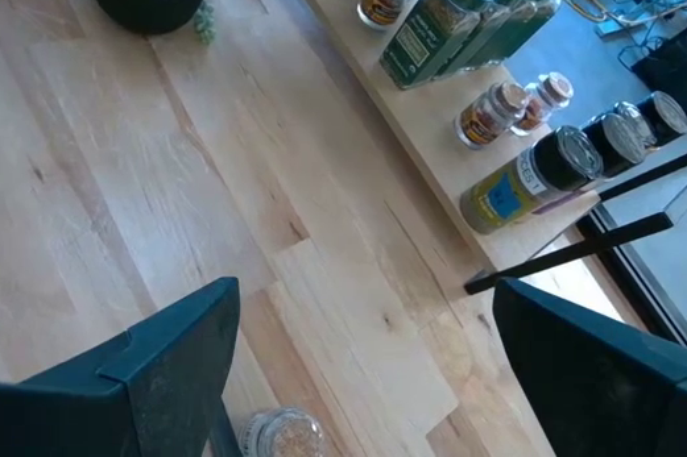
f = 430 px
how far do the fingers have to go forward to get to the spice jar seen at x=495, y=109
11.5 in.
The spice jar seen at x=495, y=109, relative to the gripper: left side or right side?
Right.
